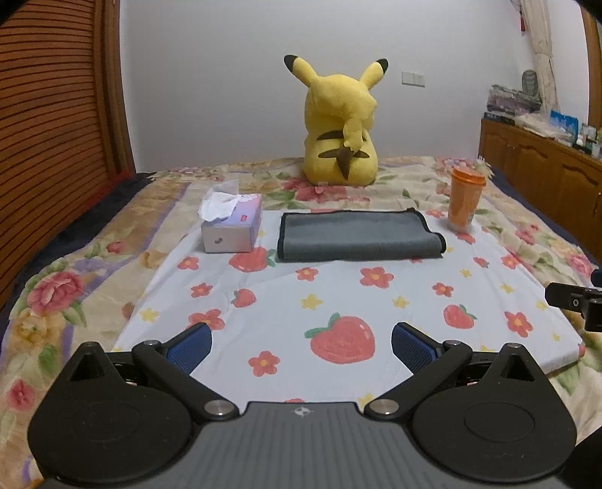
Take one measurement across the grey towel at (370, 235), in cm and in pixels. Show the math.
Actual size ~ 30.6 cm
Endpoints: (278, 238), (438, 233)
Size in the image = sqrt((438 - 278)**2 + (238 - 233)**2) = 160 px
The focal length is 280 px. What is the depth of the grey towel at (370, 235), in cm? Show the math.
Depth = focal length * actual size / size in the image = 280 * 30.6 / 160 = 53.5 cm
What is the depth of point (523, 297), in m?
0.365
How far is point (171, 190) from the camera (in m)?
0.801
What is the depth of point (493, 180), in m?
0.938
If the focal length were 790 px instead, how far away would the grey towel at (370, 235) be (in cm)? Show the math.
Depth = focal length * actual size / size in the image = 790 * 30.6 / 160 = 151.1 cm
